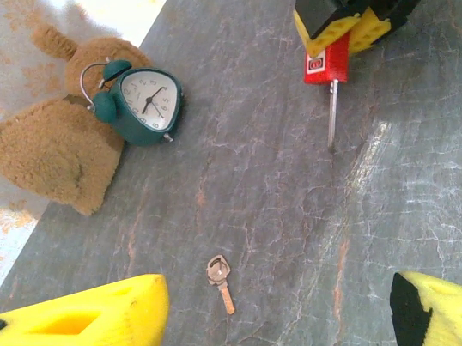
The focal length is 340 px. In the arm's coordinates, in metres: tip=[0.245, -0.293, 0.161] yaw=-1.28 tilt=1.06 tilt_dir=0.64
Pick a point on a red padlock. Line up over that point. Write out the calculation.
Red padlock: at (326, 61)
Going straight down, the gripper lands at: (408, 322)
Error right in the image ≈ -0.017 m
Error up in the image ≈ 0.192 m
Image right, in the arm's axes = (cos(yaw), sin(yaw)) = (cos(-1.28), sin(-1.28)) = (0.287, -0.958)
Image up, in the arm's axes = (-sin(yaw), cos(yaw)) = (0.958, 0.287)
Move = error right × image right + error up × image up = -0.017 × (0.287, -0.958) + 0.192 × (0.958, 0.287) = (0.179, 0.071) m
Target = tip + move = (0.245, -0.293) + (0.179, 0.071) = (0.424, -0.222) m
Distance to move = √(0.179² + 0.071²) = 0.193 m
Lined up to begin with (within 0.02 m)? 0.193 ≥ 0.02, so no
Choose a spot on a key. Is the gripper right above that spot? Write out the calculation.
Key: at (219, 272)
Going straight down, the gripper lands at: (408, 322)
Error right in the image ≈ -0.153 m
Error up in the image ≈ 0.047 m
Image right, in the arm's axes = (cos(yaw), sin(yaw)) = (cos(-1.28), sin(-1.28)) = (0.287, -0.958)
Image up, in the arm's axes = (-sin(yaw), cos(yaw)) = (0.958, 0.287)
Move = error right × image right + error up × image up = -0.153 × (0.287, -0.958) + 0.047 × (0.958, 0.287) = (0.001, 0.160) m
Target = tip + move = (0.245, -0.293) + (0.001, 0.160) = (0.246, -0.133) m
Distance to move = √(0.001² + 0.160²) = 0.160 m
Lined up (within 0.02 m)? 0.160 ≥ 0.02, so no
